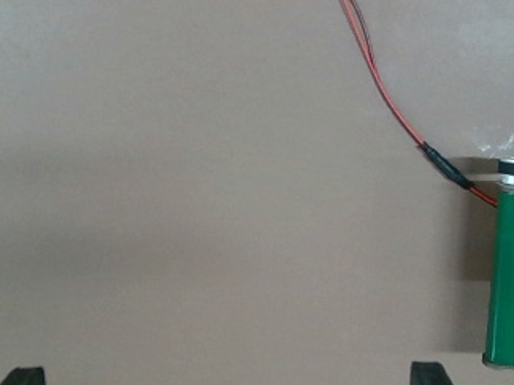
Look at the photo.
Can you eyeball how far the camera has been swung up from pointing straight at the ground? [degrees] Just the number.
12

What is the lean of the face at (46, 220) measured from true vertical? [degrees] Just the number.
90

